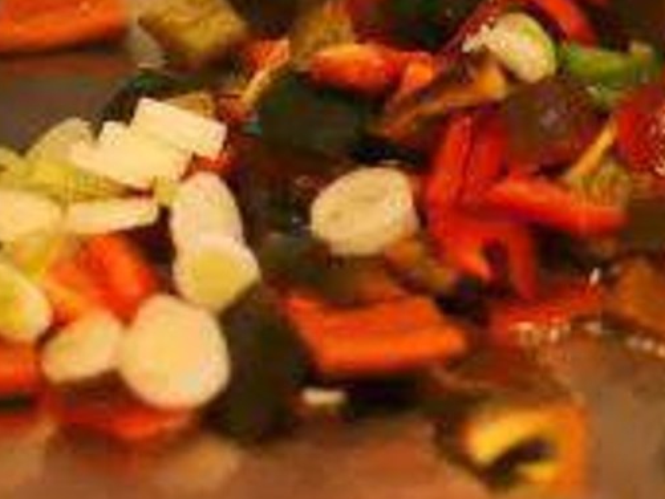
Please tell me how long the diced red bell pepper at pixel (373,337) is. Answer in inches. 0.9in.
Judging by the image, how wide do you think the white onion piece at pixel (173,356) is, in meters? 0.015m.
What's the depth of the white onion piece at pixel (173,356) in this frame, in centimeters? 56.9cm.
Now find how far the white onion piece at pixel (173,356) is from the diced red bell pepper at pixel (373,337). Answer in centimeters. 2.6cm.
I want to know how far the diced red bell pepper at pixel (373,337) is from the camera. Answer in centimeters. 57.4cm.
